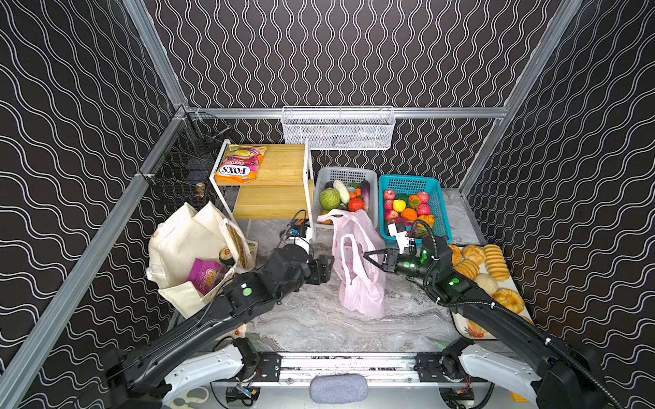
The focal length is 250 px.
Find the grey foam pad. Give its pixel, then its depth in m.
(324, 388), 0.701 m
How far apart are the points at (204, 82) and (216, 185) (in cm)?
39.0
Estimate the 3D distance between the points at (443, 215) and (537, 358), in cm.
62.6
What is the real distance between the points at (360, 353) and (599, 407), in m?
0.53
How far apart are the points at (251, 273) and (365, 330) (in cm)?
48.6
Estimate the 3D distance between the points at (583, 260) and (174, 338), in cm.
93.5
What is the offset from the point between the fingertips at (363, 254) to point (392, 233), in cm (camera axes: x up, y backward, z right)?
6.0, 2.5, 7.9
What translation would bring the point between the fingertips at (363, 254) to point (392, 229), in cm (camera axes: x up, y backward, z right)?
7.2, 2.7, 7.9
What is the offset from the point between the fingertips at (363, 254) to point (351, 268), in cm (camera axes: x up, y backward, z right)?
-1.8, 11.3, -4.4
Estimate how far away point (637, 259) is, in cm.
53.4
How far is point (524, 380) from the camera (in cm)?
48.6
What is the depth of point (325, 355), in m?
0.79
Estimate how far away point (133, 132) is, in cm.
71.7
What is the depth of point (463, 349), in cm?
65.4
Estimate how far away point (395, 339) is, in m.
0.82
